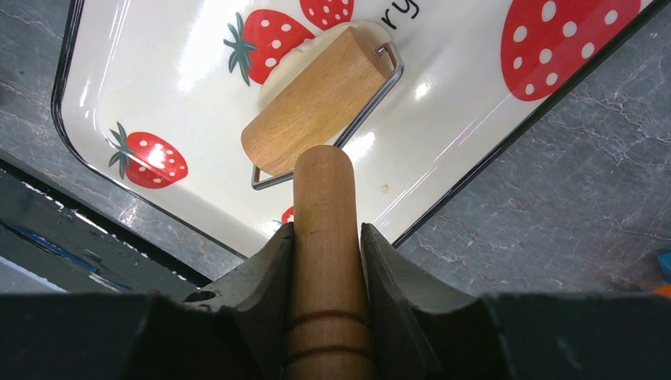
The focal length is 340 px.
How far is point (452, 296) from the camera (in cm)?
7.3
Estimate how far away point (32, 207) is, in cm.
31.5
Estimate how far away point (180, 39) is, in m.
0.219
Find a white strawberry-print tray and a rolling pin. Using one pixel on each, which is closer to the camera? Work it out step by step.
White strawberry-print tray: pixel (168, 62), depth ≈ 22.8 cm
Rolling pin: pixel (324, 96), depth ≈ 18.4 cm
Comparison: 18.4 < 22.8
Closer: rolling pin
